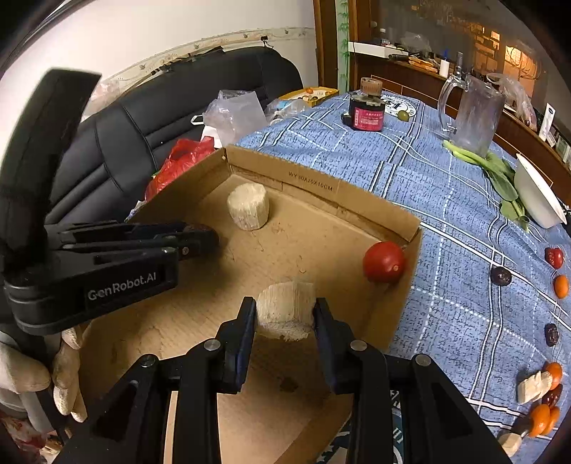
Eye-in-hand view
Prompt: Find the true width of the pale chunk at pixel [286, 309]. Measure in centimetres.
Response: 2.9 centimetres

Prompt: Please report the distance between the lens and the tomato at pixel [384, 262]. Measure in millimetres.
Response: 135 millimetres

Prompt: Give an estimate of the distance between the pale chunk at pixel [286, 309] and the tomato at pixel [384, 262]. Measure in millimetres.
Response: 75 millimetres

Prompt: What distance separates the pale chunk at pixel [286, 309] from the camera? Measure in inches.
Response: 4.2 inches

